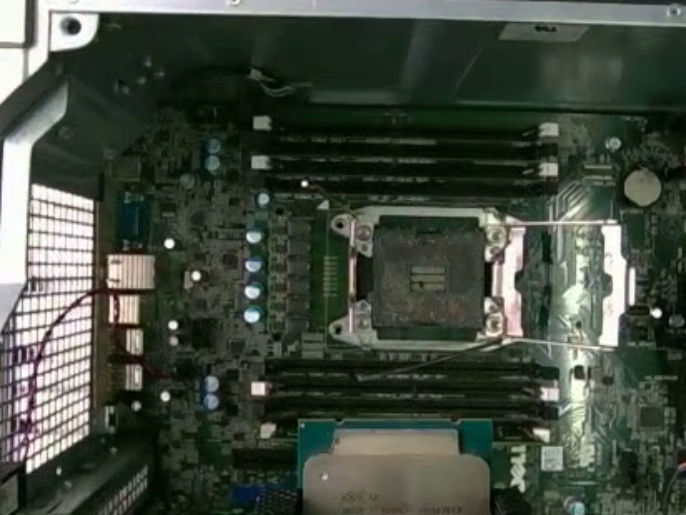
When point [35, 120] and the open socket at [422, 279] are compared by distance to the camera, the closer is point [35, 120].
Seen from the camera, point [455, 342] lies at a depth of 34.8 centimeters.
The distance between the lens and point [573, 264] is 35.1 centimeters.
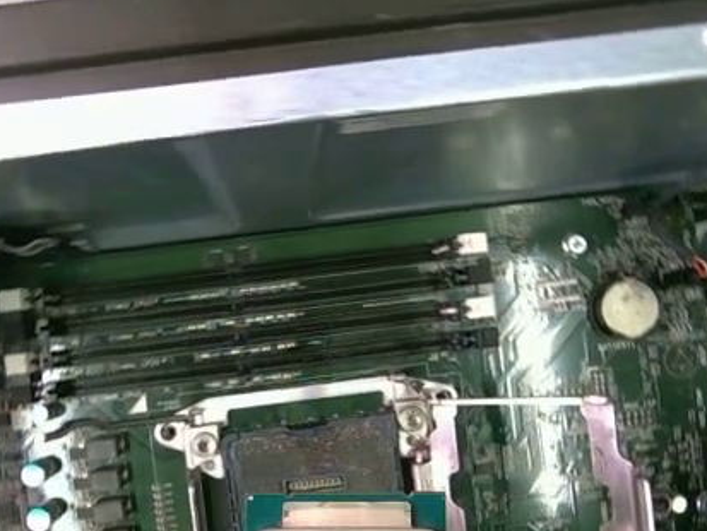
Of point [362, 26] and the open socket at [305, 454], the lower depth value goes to point [362, 26].
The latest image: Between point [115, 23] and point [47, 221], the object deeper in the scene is point [47, 221].
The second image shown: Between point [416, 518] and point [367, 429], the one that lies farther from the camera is point [367, 429].
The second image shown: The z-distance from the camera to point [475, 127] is 14.3 centimeters.
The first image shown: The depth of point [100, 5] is 20.3 centimeters.
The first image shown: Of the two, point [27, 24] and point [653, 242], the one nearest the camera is point [27, 24].
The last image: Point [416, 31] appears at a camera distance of 8.6 centimeters.
